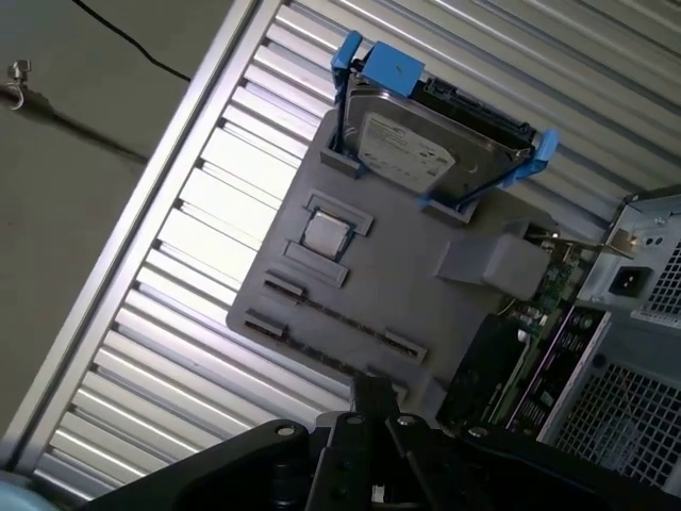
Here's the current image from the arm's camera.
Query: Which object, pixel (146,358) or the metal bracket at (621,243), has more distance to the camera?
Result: Pixel (146,358) is farther.
